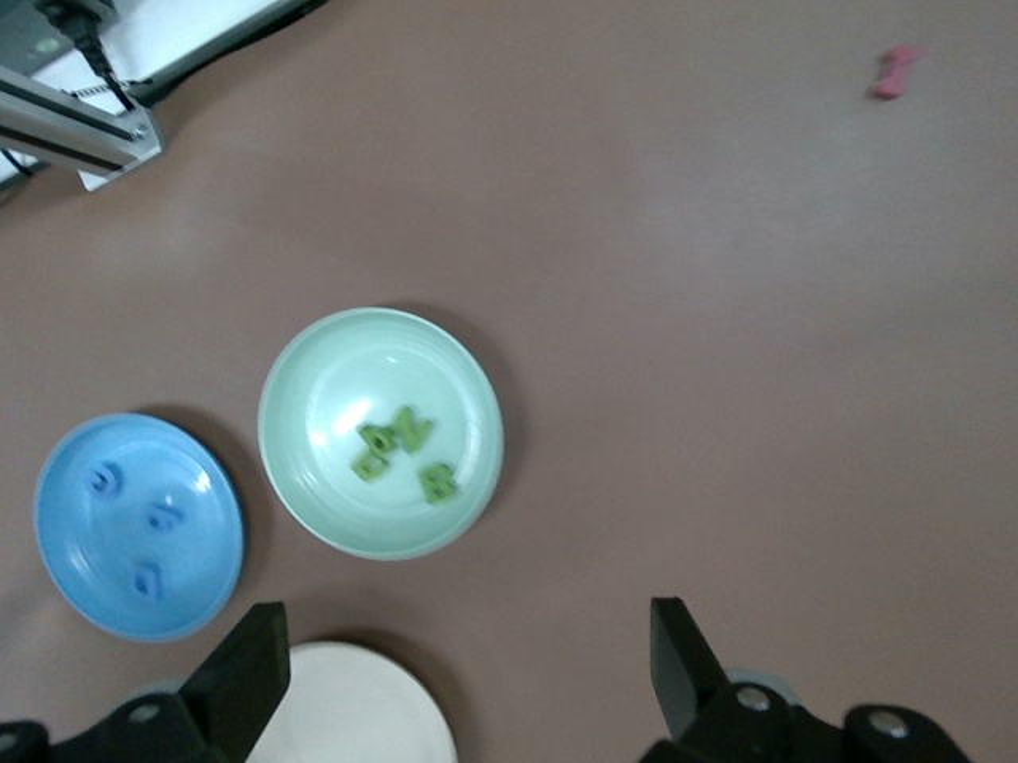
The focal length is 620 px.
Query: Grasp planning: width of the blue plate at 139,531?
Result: 200 millimetres
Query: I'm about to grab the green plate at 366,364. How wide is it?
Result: 198 millimetres
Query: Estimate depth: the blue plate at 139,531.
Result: 547 millimetres
